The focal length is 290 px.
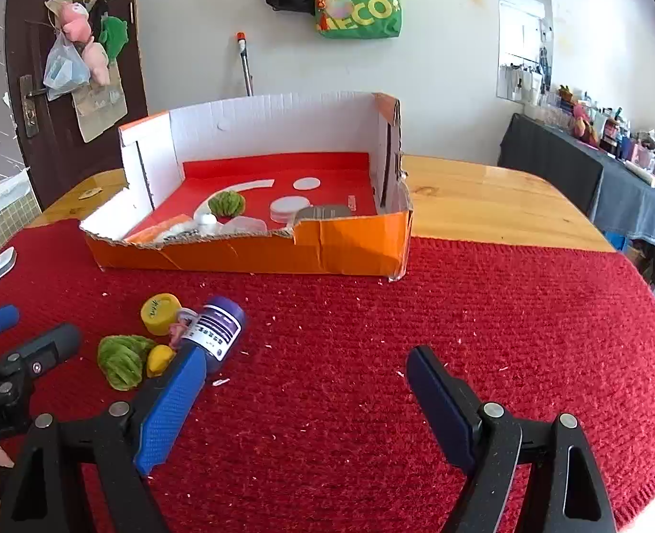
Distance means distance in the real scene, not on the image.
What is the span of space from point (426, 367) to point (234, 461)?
96mm

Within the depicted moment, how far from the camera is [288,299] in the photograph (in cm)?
19.5

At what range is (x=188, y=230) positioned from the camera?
22.9 centimetres

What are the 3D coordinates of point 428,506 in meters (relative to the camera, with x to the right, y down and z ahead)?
(0.047, 0.104, 0.092)

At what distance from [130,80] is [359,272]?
158.3 cm

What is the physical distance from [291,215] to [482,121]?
1.245 m

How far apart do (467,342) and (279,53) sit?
1314 mm

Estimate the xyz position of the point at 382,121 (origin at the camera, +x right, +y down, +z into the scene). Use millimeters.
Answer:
(59, -149, 275)

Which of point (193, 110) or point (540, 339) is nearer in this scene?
point (540, 339)

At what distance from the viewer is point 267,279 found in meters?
0.211

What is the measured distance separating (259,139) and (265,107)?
4.3cm

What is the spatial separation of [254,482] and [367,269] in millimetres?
152

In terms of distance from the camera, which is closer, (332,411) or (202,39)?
(332,411)

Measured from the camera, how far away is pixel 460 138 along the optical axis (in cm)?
114.8

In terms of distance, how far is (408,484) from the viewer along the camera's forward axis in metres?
0.101

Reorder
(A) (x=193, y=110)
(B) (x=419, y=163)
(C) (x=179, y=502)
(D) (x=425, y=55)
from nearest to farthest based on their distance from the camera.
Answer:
(C) (x=179, y=502) < (A) (x=193, y=110) < (B) (x=419, y=163) < (D) (x=425, y=55)

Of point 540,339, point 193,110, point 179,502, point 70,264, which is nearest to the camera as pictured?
point 179,502

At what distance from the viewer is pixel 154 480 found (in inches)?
3.75

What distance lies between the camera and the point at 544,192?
1.225 ft

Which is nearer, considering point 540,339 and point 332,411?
point 332,411

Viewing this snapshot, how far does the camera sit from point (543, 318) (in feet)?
0.566

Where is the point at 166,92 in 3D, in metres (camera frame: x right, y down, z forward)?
(-0.804, -0.902, 1.156)

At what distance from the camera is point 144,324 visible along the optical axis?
17.3 centimetres
